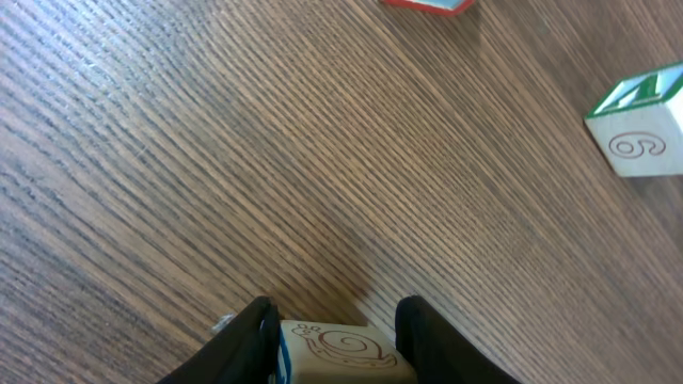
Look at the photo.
Query: To pan the camera from the cube near (634, 122) toward the red drawing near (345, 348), which way should it not turn, left or right?
Result: right
Query: Relative to the gripper, which way, left or right in the camera view, is the cube near (634, 122)'s sideways misalignment?
Result: right
Query: Scanning this photo from bottom to top, which of the cube near (634, 122) or the red drawing do you reach last?
Result: the cube
